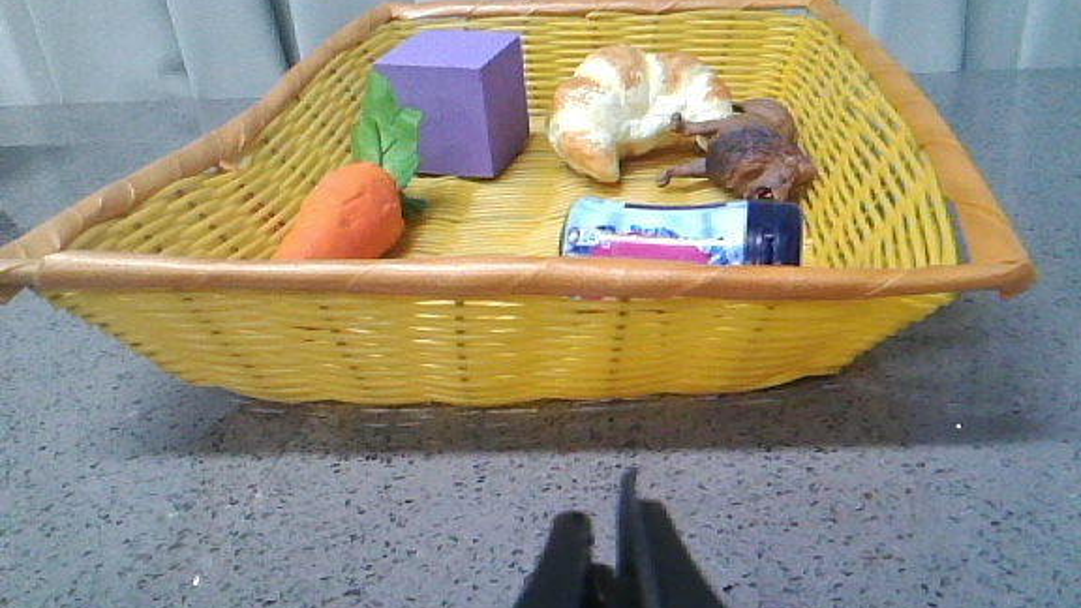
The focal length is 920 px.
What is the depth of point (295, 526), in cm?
25.7
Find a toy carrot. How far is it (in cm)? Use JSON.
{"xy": [346, 211], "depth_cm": 37.6}
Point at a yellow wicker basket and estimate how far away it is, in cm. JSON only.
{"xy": [505, 338], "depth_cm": 26.3}
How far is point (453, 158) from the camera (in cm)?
49.1
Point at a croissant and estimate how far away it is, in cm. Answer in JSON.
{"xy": [639, 100], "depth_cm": 48.2}
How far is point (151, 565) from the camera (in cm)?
24.5
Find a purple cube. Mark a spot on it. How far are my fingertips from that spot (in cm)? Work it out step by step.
Where the fingertips would meet: at (618, 580), depth ≈ 11.7 cm
Purple cube: at (453, 100), depth ≈ 47.0 cm
Ahead = object depth - fingertip depth = 47.0 - 11.7 = 35.3 cm
Right of the fingertips ≈ -7.5 cm
Down from the fingertips ≈ -14.7 cm
Distance = √(ahead² + right² + down²) = √(35.3² + (-7.5)² + (-14.7)²) = 39.0 cm
